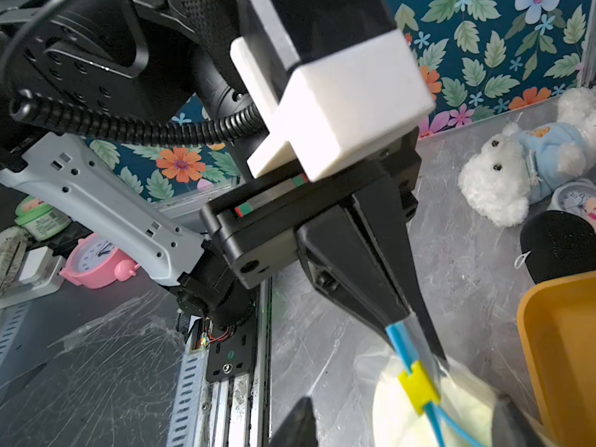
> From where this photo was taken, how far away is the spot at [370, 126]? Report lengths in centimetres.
8 centimetres
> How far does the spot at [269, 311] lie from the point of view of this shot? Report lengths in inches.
24 inches
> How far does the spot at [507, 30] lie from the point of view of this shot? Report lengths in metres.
0.60 metres
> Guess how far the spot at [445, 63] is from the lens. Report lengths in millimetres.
648 millimetres
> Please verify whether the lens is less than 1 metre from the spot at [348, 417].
yep
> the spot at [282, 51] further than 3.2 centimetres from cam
yep
